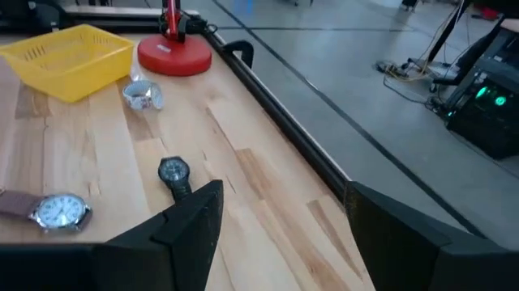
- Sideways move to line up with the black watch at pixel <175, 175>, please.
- Left by 4.4 in
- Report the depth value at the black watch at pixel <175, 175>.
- 12.5 in
